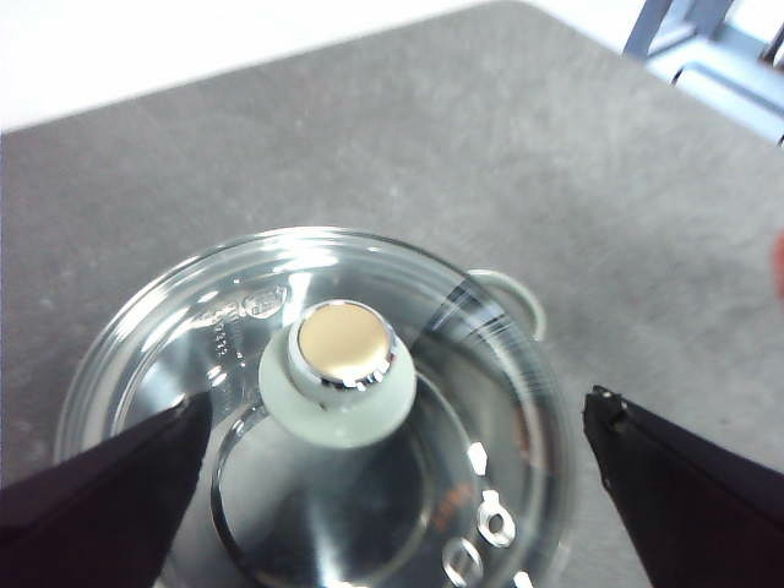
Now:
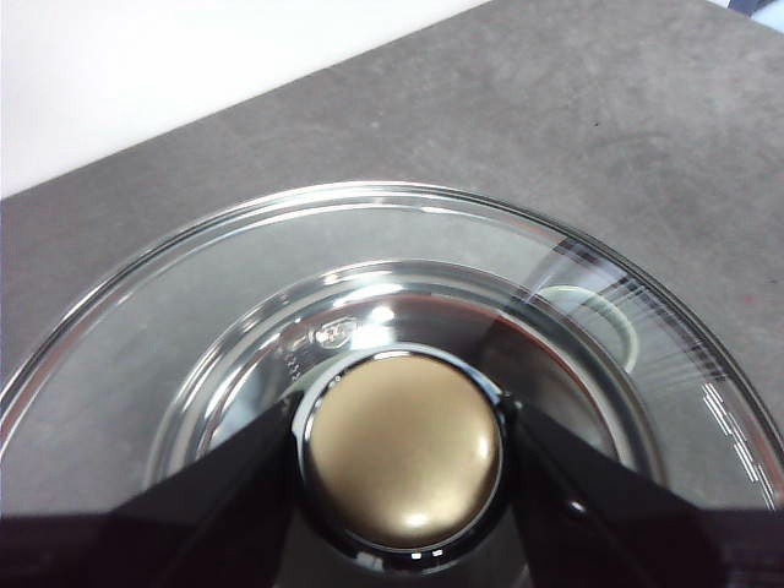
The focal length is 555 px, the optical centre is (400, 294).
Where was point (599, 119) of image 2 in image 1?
[509, 137]
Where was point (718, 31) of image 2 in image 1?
[612, 72]
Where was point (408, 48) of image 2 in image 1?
[334, 56]
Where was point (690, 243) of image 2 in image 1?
[585, 250]
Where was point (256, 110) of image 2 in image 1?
[177, 99]
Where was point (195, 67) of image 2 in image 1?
[115, 48]
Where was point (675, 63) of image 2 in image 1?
[576, 94]
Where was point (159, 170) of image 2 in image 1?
[69, 149]
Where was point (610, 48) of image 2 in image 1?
[520, 76]
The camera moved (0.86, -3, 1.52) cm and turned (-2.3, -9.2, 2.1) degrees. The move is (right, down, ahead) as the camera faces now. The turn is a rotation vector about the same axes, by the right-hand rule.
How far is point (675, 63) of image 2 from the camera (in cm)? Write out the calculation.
Match in image 1: (576, 94)
Lens distortion: small
With the camera's turn undone = (576, 94) rotated by (2.3, 9.2, -2.1) degrees = (675, 45)
Shift in y = 45 - 63 = -18 px
Pixels from centre = 45 - 294 = -249 px
Depth = (focal length * move down - pixels from centre * move ahead) / shift = (555 * (-3) - (-249) * 1.52) / (-18) = (-1665 - (-378.48)) / (-18) = -1286.52 / (-18) = 71.5 cm
